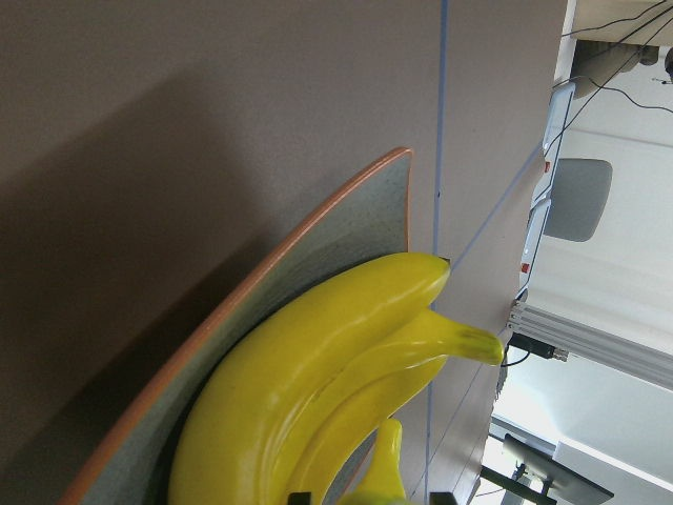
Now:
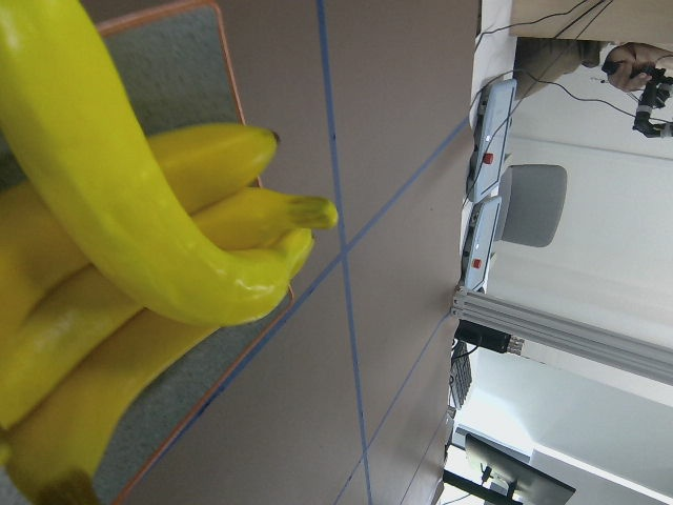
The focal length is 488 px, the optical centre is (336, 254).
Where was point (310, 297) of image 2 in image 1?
hidden
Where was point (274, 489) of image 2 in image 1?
out of view
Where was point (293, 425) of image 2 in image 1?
hidden
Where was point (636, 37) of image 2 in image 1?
out of view
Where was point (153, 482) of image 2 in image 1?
out of view
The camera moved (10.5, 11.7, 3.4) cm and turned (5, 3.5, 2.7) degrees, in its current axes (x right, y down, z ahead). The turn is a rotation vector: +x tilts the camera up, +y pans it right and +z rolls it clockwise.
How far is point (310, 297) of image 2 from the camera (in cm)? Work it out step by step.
Match in image 1: hidden, so can't triangulate
Estimated depth ≈ 54.9 cm
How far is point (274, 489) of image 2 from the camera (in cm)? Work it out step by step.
Match in image 1: out of view, so can't triangulate
Estimated depth ≈ 57.9 cm
